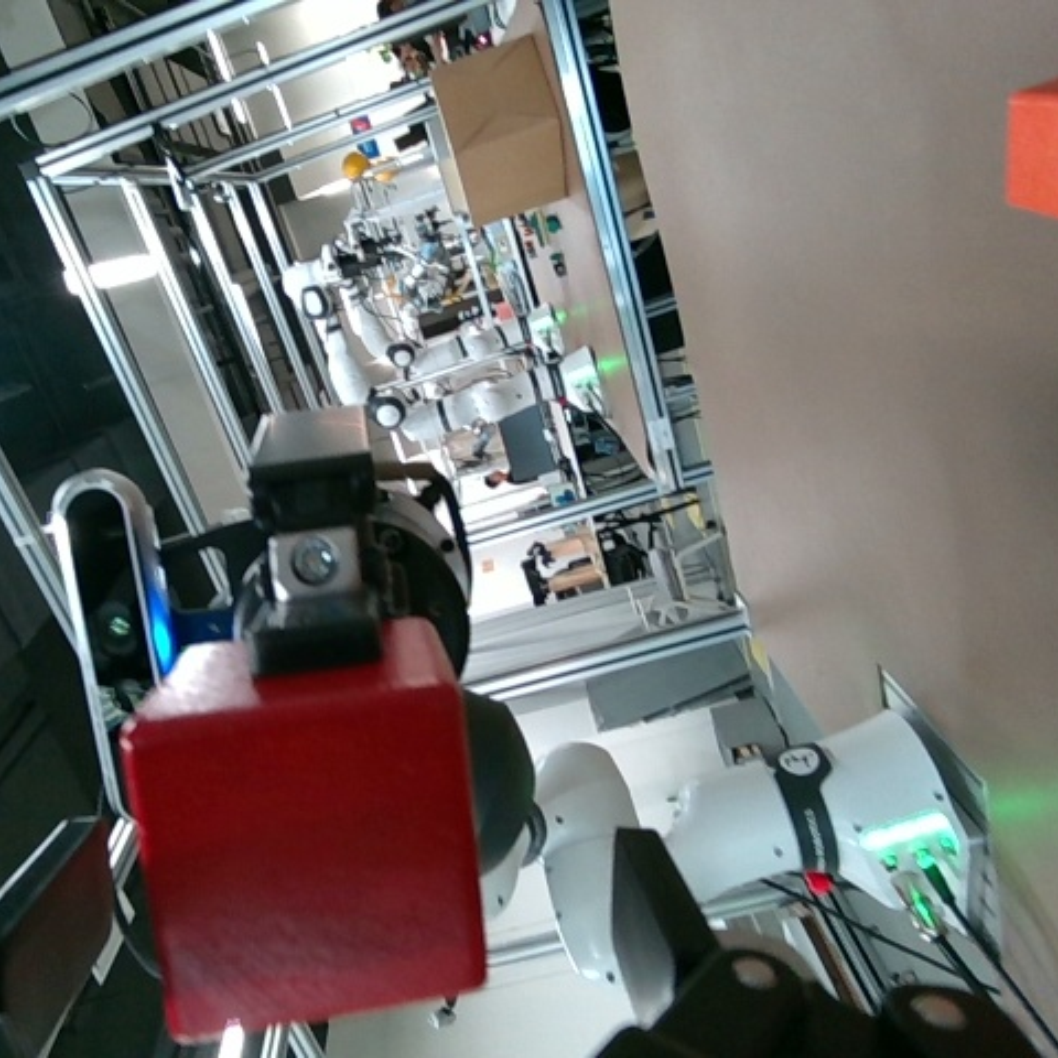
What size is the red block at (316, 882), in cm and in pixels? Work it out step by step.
True span ≈ 6.3 cm
Edges: (284, 678), (337, 1013)
Apparent span = sqrt((337 - 284)^2 + (1013 - 678)^2) = 339 px
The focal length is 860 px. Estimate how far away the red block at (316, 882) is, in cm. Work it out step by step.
Distance = focal length * true span / apparent span = 860 * 6.3 / 339 = 16.0 cm
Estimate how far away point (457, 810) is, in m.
0.152
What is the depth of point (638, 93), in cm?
121.2
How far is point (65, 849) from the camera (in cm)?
13.5
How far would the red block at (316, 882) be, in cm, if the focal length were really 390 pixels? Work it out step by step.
Distance = focal length * true span / apparent span = 390 * 6.3 / 339 = 7.2 cm
